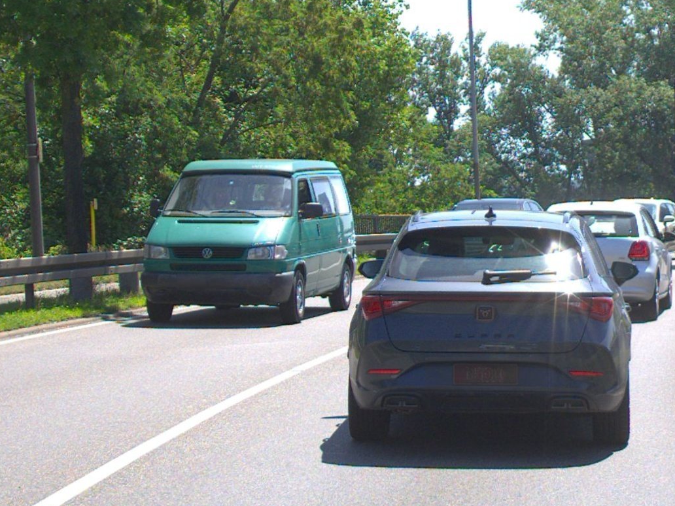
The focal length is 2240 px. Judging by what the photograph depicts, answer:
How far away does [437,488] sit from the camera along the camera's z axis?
1181 centimetres

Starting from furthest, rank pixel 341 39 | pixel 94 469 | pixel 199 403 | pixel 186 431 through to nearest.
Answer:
pixel 341 39 → pixel 199 403 → pixel 186 431 → pixel 94 469

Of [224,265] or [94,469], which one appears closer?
[94,469]

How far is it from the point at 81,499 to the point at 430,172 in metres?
50.5

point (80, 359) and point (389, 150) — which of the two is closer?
point (80, 359)

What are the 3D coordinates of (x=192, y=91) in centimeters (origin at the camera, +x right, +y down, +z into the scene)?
(-282, -312, 4379)

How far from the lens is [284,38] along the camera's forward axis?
151 feet

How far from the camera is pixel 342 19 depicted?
46.6 meters

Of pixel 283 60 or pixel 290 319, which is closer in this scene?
pixel 290 319

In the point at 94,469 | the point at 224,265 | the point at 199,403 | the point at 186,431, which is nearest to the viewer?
the point at 94,469

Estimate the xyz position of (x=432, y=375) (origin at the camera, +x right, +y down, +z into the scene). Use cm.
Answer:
(54, 69, 1276)

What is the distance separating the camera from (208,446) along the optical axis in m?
13.8

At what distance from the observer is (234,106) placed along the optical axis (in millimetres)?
46964

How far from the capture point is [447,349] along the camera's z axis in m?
12.7

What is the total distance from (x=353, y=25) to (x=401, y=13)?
6.63 m

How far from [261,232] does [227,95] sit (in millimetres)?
20668

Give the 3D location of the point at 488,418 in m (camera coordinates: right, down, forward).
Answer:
(0.86, 0.93, 12.67)

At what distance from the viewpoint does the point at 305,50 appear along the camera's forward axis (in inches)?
1831

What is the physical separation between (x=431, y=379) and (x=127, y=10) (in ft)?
65.3

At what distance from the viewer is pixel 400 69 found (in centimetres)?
5141

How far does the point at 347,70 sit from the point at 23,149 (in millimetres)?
6950

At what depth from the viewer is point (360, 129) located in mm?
51498

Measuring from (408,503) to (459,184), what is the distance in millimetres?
49917
